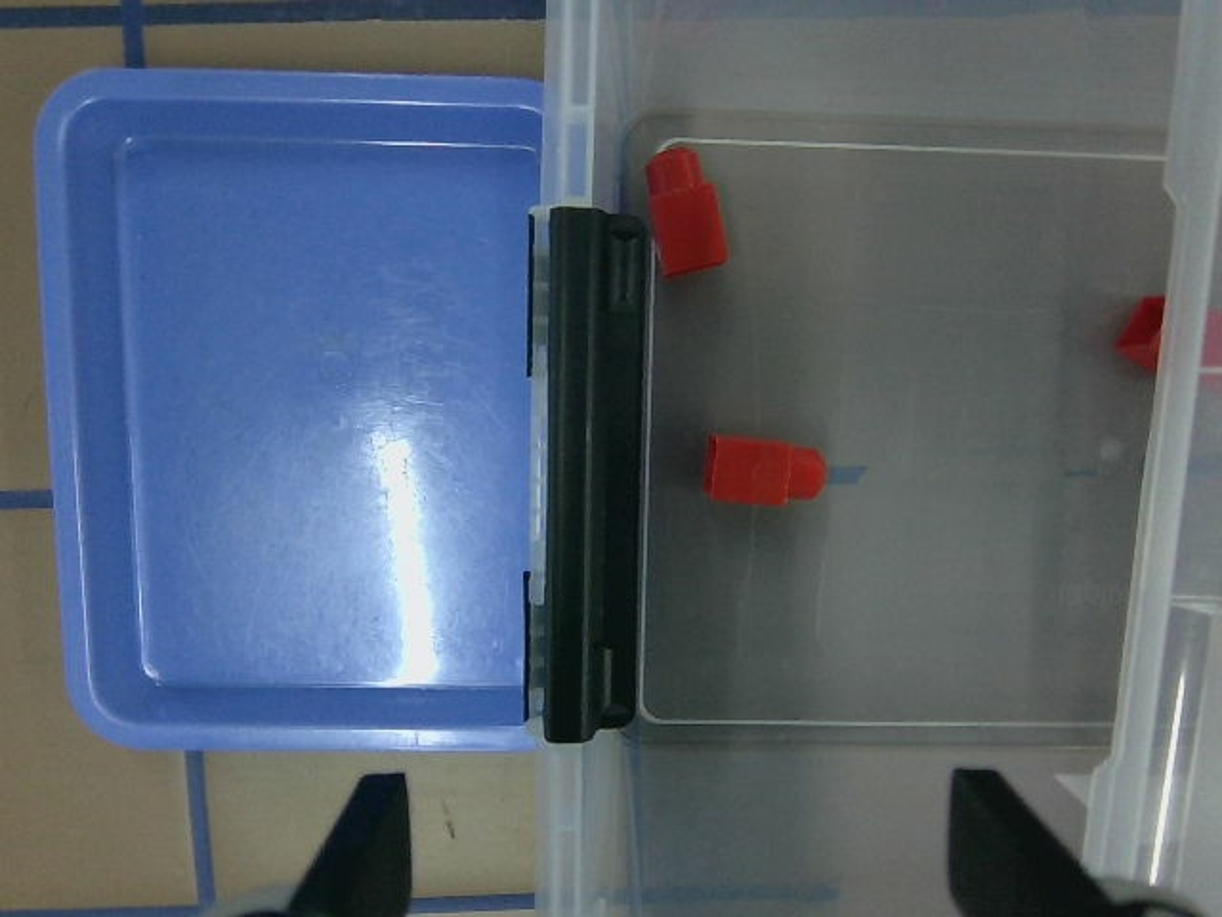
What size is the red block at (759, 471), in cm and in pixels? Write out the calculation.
Actual size ≈ 6.1 cm
Edges: (705, 466), (824, 479)
Apparent size = √((824 - 705)² + (479 - 466)²) = 120 px
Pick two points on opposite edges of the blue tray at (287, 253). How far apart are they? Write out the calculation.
Actual size ≈ 33.3 cm
Edges: (273, 748), (290, 75)
Apparent size = √((290 - 273)² + (748 - 75)²) = 673 px
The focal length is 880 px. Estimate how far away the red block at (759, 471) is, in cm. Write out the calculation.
Depth = focal length × actual size / apparent size = 880 × 6.1 / 120 = 44.7 cm
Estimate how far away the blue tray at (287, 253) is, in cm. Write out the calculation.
Depth = focal length × actual size / apparent size = 880 × 33.3 / 673 = 43.5 cm
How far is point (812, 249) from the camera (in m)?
0.455
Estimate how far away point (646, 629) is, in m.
0.479
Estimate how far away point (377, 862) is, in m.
0.125
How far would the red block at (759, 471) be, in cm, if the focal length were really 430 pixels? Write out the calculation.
Depth = focal length × actual size / apparent size = 430 × 6.1 / 120 = 21.9 cm
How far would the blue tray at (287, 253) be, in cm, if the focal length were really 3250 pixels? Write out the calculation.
Depth = focal length × actual size / apparent size = 3250 × 33.3 / 673 = 160.8 cm
